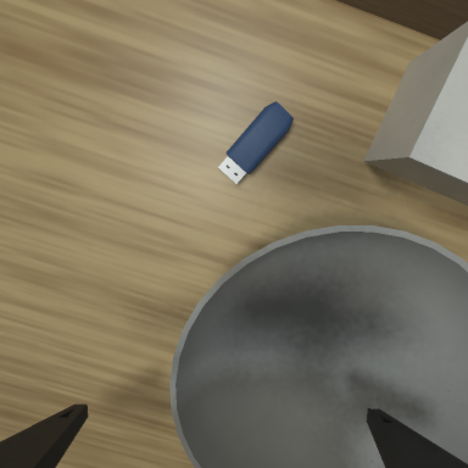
How far above or below the gripper's pointing line does the spot at pixel column 356, row 128 sit in the in-hand camera in centimeters? A rough figure will do. Tell me briefly.
Answer: Just 12 centimetres up.
how to center the jaws on the plug seen at column 256, row 141? left or right, up or down, how much
In centimeters, please. A rough figure will do. Tell me briefly.
Answer: 1 centimetre right and 11 centimetres up.
Find the left/right offset of the bowl seen at column 344, row 354 relative to the tips of the gripper. In centimeters, please. A rough figure will do. Tell me briefly.
Answer: Maybe 7 centimetres right.
How far should the end effector advance along its axis to be level with the bowl seen at column 344, row 354 in centimeters? A rough figure will do. Tell me briefly.
Answer: 8 centimetres from the fingertips.
